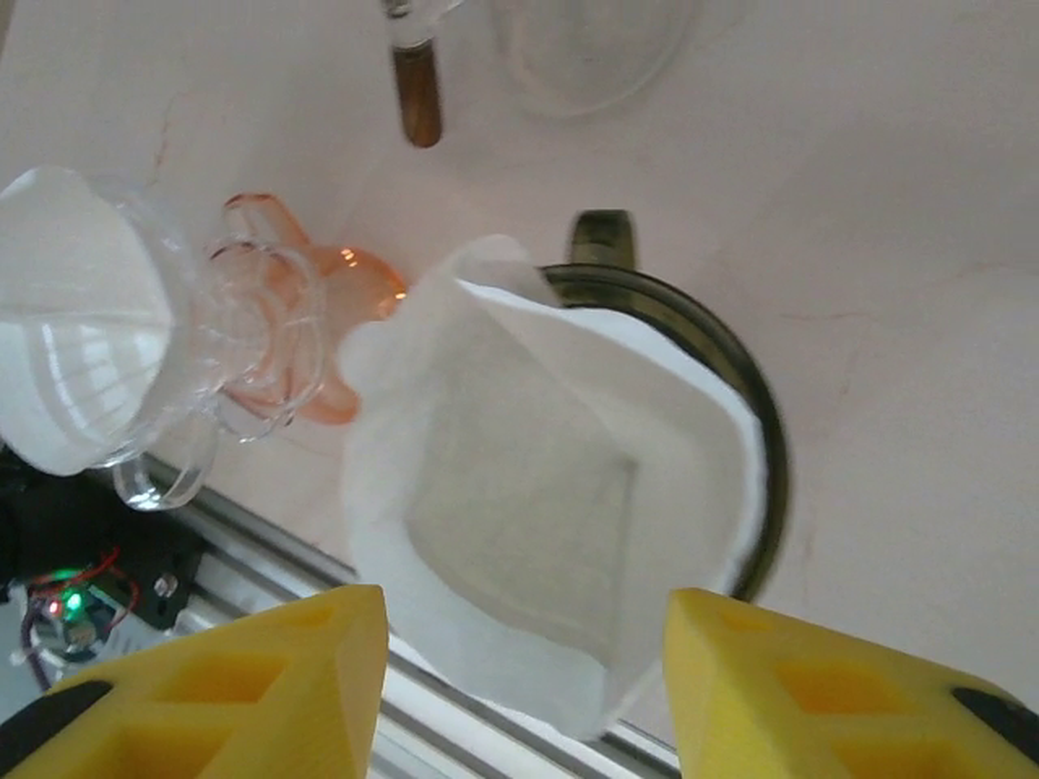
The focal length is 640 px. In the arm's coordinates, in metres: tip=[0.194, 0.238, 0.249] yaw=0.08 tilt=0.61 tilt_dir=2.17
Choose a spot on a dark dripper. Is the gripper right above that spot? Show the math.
Dark dripper: at (765, 426)
Spot straight below the gripper: (635, 521)
Gap right in the picture: about 0.035 m
Gap up in the picture: about 0.028 m
Picture right, in the arm's axes = (cos(yaw), sin(yaw)) = (cos(0.08), sin(0.08)) = (0.997, 0.080)
Picture up, in the arm's axes = (-sin(yaw), cos(yaw)) = (-0.080, 0.997)
Move = gap right * picture right + gap up * picture up = 0.035 * (0.997, 0.080) + 0.028 * (-0.080, 0.997) = (0.033, 0.031) m
New position = tip + move = (0.194, 0.238) + (0.033, 0.031) = (0.227, 0.269) m
Length of the move = sqrt(0.033^2 + 0.031^2) = 0.045 m
Lined up (within 0.02 m)? 0.045 >= 0.02, so no
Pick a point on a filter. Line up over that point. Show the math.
Filter: at (536, 489)
Spot straight below the gripper: (635, 521)
Gap right in the picture: about -0.029 m
Gap up in the picture: about 0.008 m
Picture right, in the arm's axes = (cos(yaw), sin(yaw)) = (cos(0.08), sin(0.08)) = (0.997, 0.080)
Picture up, in the arm's axes = (-sin(yaw), cos(yaw)) = (-0.080, 0.997)
Move = gap right * picture right + gap up * picture up = -0.029 * (0.997, 0.080) + 0.008 * (-0.080, 0.997) = (-0.030, 0.006) m
New position = tip + move = (0.194, 0.238) + (-0.030, 0.006) = (0.164, 0.244) m
Length of the move = sqrt((-0.030)^2 + 0.006^2) = 0.031 m
Lined up before the move (within 0.02 m)? 0.031 >= 0.02, so no
